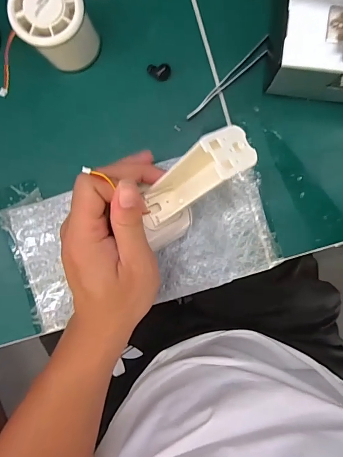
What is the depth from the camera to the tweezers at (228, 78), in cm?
33.7
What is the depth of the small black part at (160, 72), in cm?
33.8
